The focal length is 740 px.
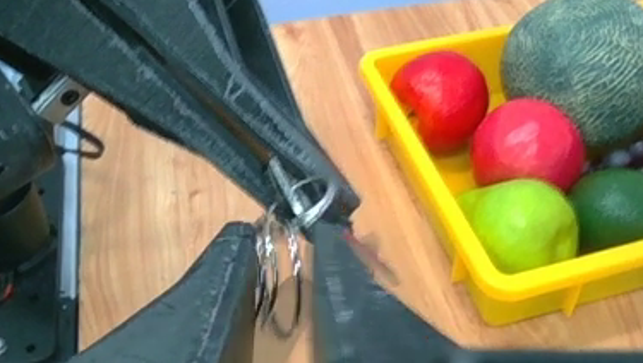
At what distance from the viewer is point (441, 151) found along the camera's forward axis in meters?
0.57

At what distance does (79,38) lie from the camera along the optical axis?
155 millimetres

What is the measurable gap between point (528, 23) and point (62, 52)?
459mm

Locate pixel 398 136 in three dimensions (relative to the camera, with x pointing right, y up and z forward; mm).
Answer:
(54, 33, 525)

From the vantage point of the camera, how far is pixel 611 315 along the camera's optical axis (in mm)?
492

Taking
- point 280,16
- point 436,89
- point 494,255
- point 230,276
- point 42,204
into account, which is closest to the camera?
point 230,276

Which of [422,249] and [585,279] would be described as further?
[422,249]

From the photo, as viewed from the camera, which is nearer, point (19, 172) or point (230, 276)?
point (230, 276)

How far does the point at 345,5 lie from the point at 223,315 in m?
0.73

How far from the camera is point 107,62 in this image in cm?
15.7

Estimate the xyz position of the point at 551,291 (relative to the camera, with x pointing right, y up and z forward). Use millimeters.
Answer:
(141, -68, 464)

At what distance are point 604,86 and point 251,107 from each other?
41.6 centimetres

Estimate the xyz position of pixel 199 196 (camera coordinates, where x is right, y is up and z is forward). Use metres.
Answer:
(-0.095, -0.011, 0.567)

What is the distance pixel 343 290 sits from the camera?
10.5 centimetres

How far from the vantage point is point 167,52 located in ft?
0.52

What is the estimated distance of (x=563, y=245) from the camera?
18.31 inches

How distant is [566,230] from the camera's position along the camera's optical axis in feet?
1.53

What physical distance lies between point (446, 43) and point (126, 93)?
18.58 inches

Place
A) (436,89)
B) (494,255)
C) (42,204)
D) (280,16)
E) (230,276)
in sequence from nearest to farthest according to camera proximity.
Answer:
(230,276) < (494,255) < (42,204) < (436,89) < (280,16)

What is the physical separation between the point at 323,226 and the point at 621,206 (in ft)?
1.28

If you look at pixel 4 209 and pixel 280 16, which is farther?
pixel 280 16

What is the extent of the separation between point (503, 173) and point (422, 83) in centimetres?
9.7

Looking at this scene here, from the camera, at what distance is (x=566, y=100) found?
52.6 cm
